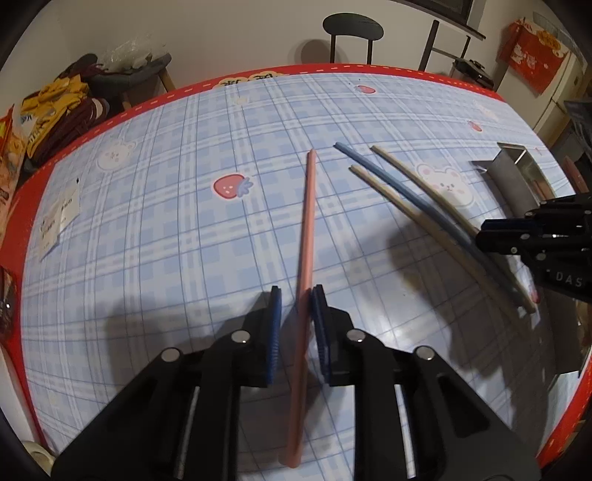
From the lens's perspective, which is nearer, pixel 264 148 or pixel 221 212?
pixel 221 212

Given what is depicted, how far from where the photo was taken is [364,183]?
0.170 m

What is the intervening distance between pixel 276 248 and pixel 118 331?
0.130m

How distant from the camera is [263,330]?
8.1 cm

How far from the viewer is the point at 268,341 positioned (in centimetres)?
7.5

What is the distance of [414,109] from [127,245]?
346 millimetres

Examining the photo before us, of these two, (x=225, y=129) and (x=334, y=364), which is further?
(x=225, y=129)

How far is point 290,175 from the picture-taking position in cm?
17.1

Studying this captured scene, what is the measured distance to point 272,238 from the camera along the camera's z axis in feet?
0.485

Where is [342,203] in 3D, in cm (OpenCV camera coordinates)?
(3.3, -2.5, 16.1)

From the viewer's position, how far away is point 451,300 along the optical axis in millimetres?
129

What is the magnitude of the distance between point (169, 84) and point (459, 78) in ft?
4.688

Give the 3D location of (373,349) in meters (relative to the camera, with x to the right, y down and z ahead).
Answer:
(0.027, 0.039, 0.069)

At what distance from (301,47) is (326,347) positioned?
1.160m

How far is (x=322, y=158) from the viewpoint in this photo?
18.1 cm

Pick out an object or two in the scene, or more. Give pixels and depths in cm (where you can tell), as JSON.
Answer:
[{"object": "blue plaid cloth", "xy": [166, 221], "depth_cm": 15.2}, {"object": "pink chopstick", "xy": [305, 259], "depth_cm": 14.0}, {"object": "black chair", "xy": [352, 26]}]

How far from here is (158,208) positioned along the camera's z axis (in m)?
0.158

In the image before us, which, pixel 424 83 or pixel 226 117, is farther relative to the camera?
pixel 424 83
